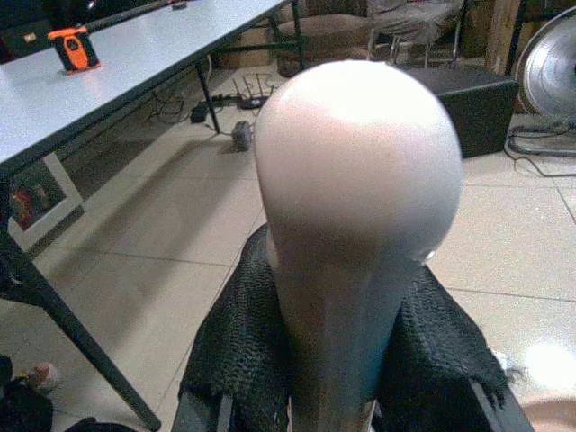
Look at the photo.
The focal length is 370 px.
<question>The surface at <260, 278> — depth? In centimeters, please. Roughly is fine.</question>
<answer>6 cm</answer>
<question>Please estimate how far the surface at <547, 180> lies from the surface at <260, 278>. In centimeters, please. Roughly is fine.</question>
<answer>144 cm</answer>
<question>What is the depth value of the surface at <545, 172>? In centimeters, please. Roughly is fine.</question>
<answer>124 cm</answer>
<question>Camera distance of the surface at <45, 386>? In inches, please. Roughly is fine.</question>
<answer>34 in</answer>
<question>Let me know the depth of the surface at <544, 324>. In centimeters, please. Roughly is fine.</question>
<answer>84 cm</answer>
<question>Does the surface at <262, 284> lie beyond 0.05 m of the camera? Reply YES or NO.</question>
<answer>YES</answer>
